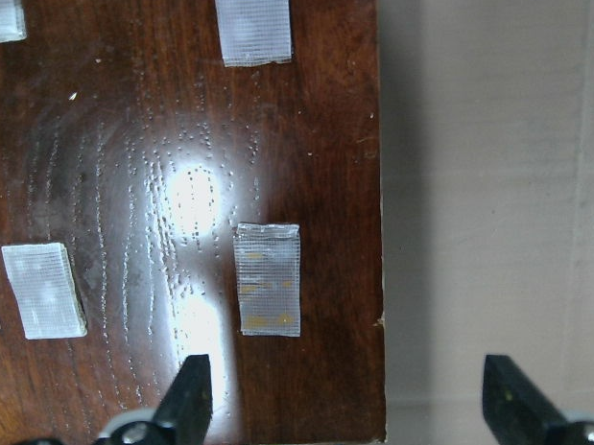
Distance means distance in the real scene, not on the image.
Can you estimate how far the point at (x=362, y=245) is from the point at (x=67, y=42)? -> Roughly 16.3 cm in a straight line.
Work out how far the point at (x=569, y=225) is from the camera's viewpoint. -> About 41.7 cm from the camera.
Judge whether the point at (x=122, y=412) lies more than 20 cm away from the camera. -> Yep.
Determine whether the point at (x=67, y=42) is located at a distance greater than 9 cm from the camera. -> Yep.
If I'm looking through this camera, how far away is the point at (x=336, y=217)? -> It's 21.3 cm away.
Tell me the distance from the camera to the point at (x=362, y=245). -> It's roughly 21.6 cm from the lens.
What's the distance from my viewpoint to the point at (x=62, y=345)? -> The camera is 23.8 cm from the point at (x=62, y=345).
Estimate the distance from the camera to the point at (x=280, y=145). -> About 20.7 cm.
